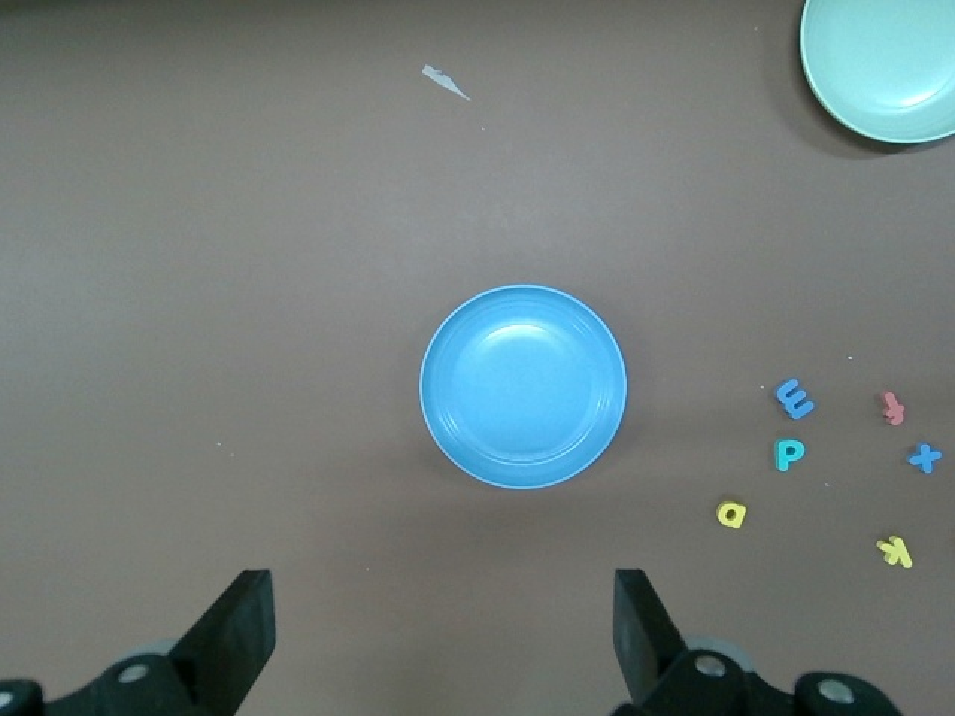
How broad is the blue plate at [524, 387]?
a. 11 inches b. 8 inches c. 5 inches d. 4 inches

b

